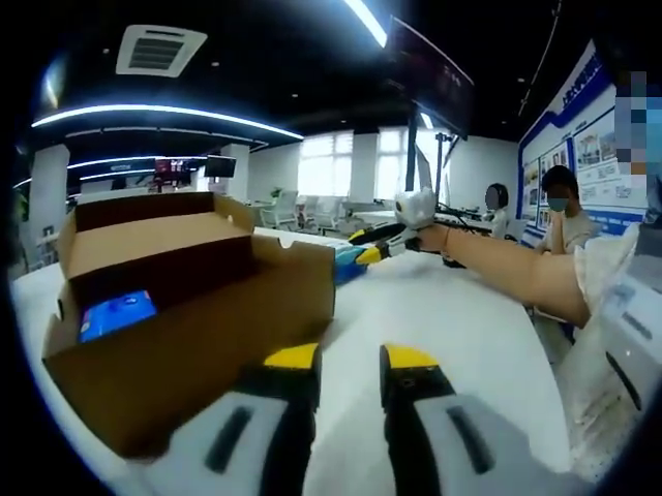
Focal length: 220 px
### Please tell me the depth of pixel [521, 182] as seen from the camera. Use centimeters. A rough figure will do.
294 centimeters

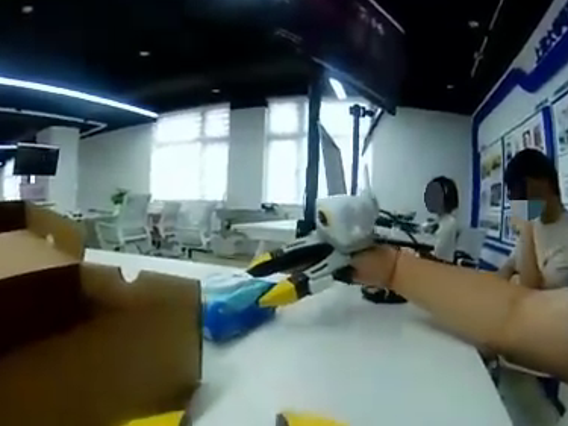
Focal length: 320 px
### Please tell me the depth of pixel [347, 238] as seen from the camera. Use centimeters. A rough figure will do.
40 centimeters

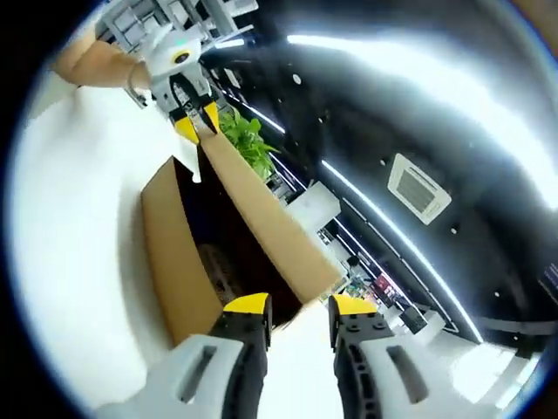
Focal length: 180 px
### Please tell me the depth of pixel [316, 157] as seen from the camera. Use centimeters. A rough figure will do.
454 centimeters

